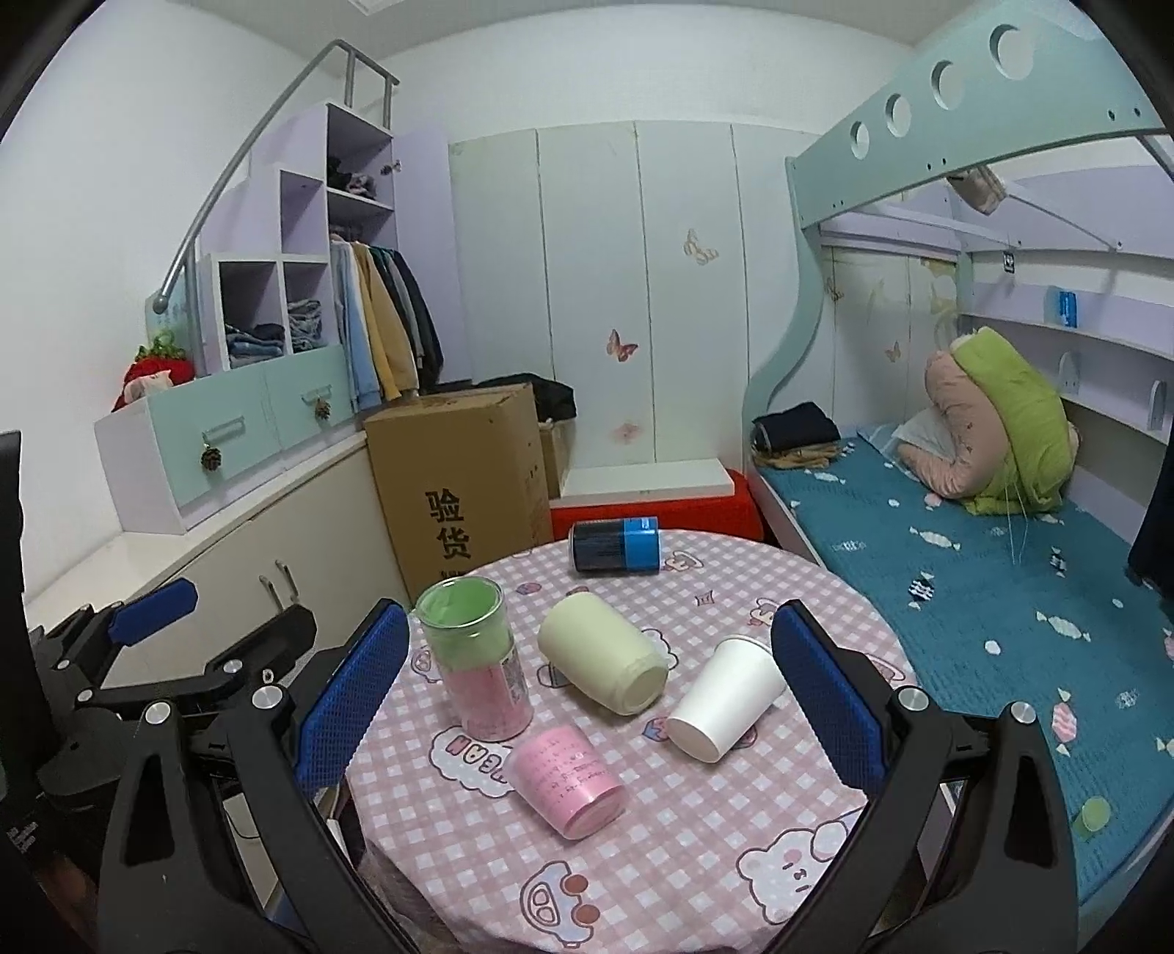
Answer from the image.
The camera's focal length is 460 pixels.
How broad is the black-and-blue can?
[A] 106 mm [B] 72 mm [C] 49 mm
B
Please estimate the real-world length of the black-and-blue can, taking its longest visible dimension.
[A] 334 mm [B] 579 mm [C] 111 mm [D] 193 mm
C
Which has the lower depth value, the round pink-checked table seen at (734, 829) or the black-and-blue can?
[A] the black-and-blue can [B] the round pink-checked table
B
For the log: distance between the cream cup seen at (605, 653) and the white paper cup seen at (726, 697)?
[A] 23 mm [B] 232 mm [C] 49 mm [D] 107 mm
D
Estimate the camera's range to the white paper cup seen at (726, 697).
[A] 295 mm [B] 1159 mm [C] 149 mm [D] 585 mm
A
closer to camera: the cream cup seen at (605, 653) or the pink cup seen at (569, 781)?
[A] the pink cup [B] the cream cup
A
